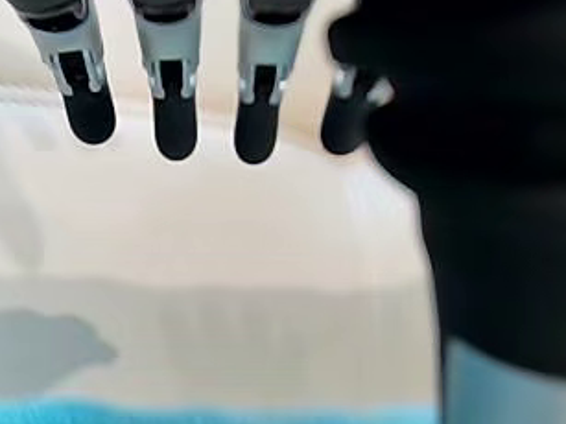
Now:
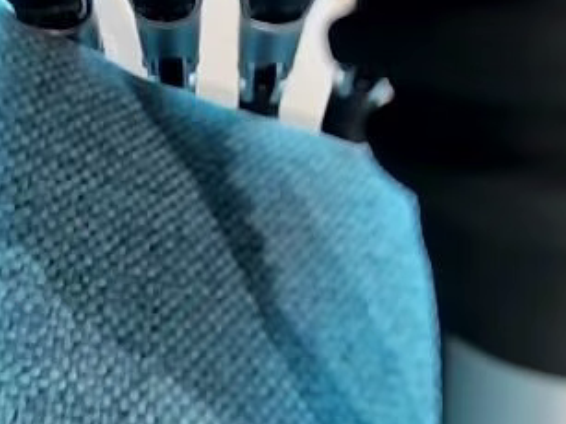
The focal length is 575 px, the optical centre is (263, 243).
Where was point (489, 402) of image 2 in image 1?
on the gripper
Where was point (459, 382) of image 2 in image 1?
on the gripper
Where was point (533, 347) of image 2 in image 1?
on the gripper
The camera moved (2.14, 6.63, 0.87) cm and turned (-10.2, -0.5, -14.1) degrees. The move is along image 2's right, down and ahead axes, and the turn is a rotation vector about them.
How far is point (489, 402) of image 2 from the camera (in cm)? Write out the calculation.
Same point in image 1: it moves with the camera, so can't triangulate
Estimated depth ≈ 7.0 cm
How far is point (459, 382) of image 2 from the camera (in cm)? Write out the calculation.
Same point in image 1: it moves with the camera, so can't triangulate
Estimated depth ≈ 7.3 cm
